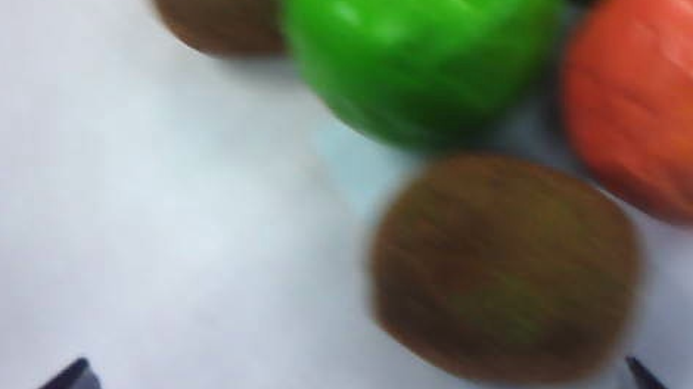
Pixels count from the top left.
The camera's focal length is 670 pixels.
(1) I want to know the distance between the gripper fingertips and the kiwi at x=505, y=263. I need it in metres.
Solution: about 0.063m
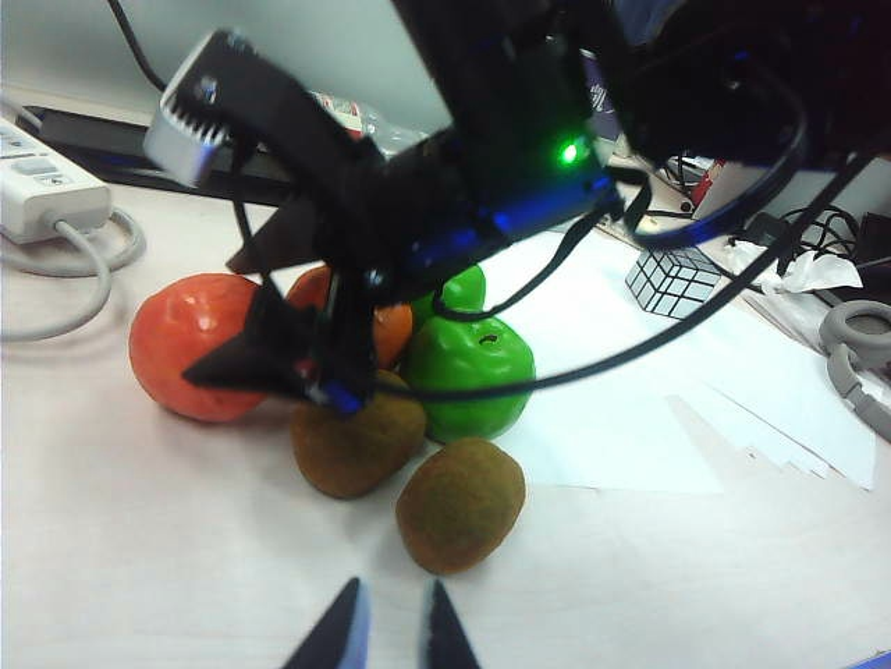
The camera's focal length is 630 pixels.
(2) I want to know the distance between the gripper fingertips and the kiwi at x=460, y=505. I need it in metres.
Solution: about 0.194m
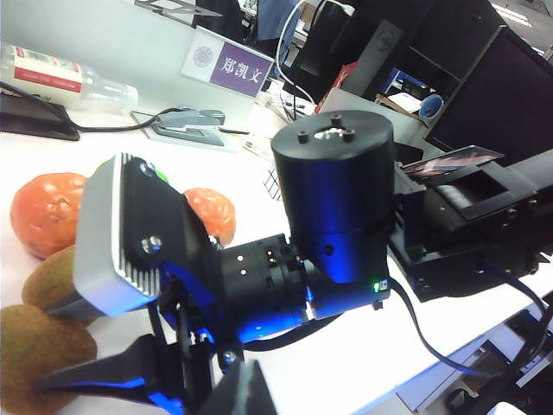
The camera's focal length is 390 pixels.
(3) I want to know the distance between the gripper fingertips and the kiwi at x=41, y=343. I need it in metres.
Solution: about 0.174m
